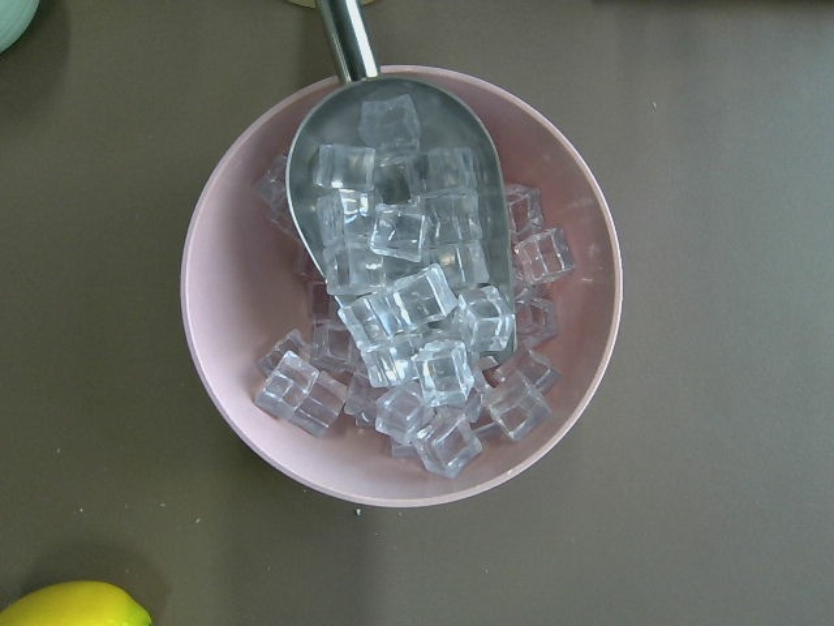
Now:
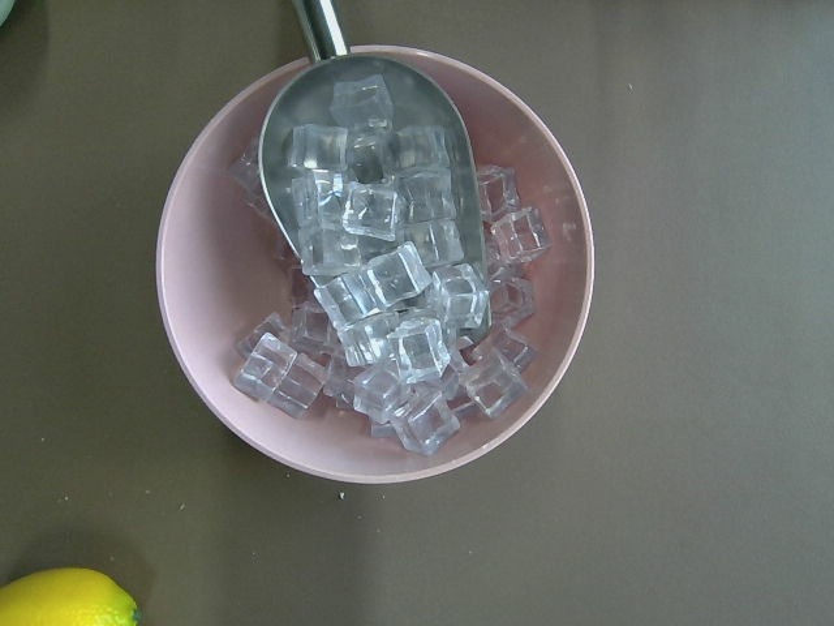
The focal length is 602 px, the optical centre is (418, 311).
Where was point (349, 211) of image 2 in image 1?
[376, 233]
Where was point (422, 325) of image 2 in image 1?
[448, 348]
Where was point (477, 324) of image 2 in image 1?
[502, 347]
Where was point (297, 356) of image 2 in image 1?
[319, 375]
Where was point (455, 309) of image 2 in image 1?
[480, 332]
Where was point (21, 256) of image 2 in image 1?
[40, 266]
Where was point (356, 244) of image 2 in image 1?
[381, 263]
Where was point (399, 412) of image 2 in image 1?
[421, 434]
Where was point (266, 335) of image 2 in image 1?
[288, 354]
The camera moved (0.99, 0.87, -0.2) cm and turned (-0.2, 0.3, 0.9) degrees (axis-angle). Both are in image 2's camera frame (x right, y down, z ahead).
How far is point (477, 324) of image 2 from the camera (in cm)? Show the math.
Match in image 1: (502, 347)
Lens distortion: small
Corrected for the turn = (502, 347) rotated by (0.2, -0.3, -0.9) degrees = (499, 344)
Parallax in x = 499 - 477 = 22 px
Pixels from centre = 499 - 418 = 81 px
Depth = (focal length · move right - pixels from centre · move ahead) / parallax = (602 · 0.99 - 81 · (-0.2)) / 22 = (595.98 - (-16.2)) / 22 = 612.18 / 22 = 27.8 cm
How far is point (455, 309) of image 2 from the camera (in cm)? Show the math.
Match in image 1: (480, 332)
Lens distortion: small
Corrected for the turn = (480, 332) rotated by (0.2, -0.3, -0.9) degrees = (477, 329)
Parallax in x = 477 - 455 = 22 px
Pixels from centre = 477 - 418 = 59 px
Depth = (focal length · move right - pixels from centre · move ahead) / parallax = (602 · 0.99 - 59 · (-0.2)) / 22 = (595.98 - (-11.8)) / 22 = 607.78 / 22 = 27.6 cm
